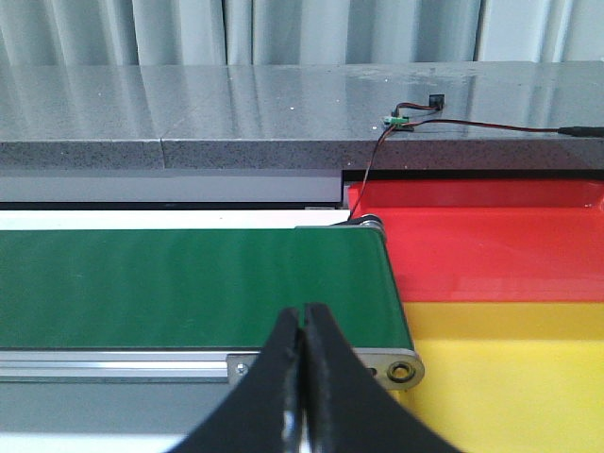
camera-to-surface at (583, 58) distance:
1.079m
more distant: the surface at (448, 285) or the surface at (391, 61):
The surface at (391, 61)
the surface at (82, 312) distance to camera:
0.309m
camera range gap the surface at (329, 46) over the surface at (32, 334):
0.833m
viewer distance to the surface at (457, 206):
0.588m
